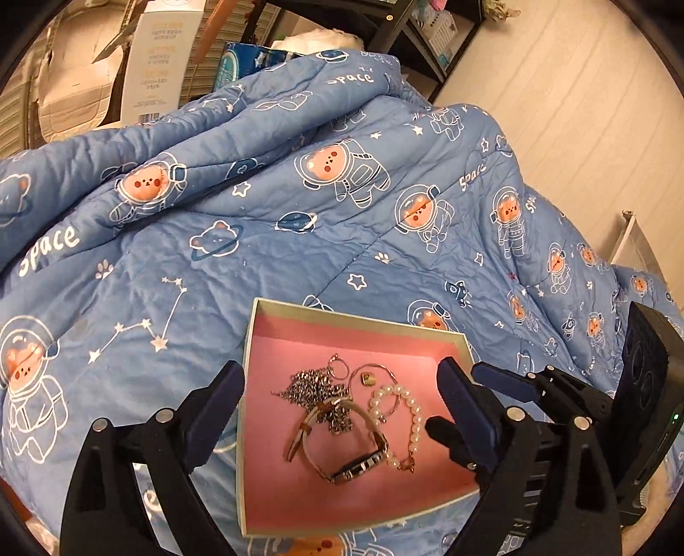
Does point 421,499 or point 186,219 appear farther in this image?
point 186,219

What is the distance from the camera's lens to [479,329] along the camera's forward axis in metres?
0.342

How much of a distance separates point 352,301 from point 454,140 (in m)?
0.268

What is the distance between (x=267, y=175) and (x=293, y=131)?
0.198ft

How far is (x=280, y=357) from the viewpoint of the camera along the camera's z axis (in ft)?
0.664

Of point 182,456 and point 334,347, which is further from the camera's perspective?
point 334,347

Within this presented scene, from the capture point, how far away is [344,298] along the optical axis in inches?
10.75

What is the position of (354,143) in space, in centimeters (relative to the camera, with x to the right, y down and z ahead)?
(1.5, -17.3, 27.9)

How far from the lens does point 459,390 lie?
0.088 meters

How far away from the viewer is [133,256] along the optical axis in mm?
180

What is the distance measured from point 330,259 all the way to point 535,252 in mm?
413

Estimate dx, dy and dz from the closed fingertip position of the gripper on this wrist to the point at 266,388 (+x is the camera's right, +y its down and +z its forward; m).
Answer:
(-0.055, 0.040, 0.050)

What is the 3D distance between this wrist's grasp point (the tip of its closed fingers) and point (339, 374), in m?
0.091

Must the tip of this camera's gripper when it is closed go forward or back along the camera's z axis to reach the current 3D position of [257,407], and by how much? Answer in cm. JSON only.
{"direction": "forward", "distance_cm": 3.7}

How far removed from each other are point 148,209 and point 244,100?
0.217m

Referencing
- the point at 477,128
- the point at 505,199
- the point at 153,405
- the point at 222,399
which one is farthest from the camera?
the point at 505,199

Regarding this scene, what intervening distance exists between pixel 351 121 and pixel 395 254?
8.07 inches

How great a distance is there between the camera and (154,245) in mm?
198

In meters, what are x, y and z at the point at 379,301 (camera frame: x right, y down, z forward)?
(0.042, 0.015, 0.291)

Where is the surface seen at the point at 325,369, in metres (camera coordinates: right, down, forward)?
(-0.014, 0.067, 0.211)

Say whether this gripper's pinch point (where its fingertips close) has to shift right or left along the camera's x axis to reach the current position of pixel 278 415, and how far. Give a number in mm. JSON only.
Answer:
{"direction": "left", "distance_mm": 46}

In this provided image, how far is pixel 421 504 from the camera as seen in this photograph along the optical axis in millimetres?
154

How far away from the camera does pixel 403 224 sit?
34.9cm

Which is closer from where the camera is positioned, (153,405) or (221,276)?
(153,405)

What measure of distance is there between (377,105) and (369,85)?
0.118 feet

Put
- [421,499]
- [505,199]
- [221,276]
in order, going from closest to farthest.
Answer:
[421,499]
[221,276]
[505,199]

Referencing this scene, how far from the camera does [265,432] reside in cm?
15.8
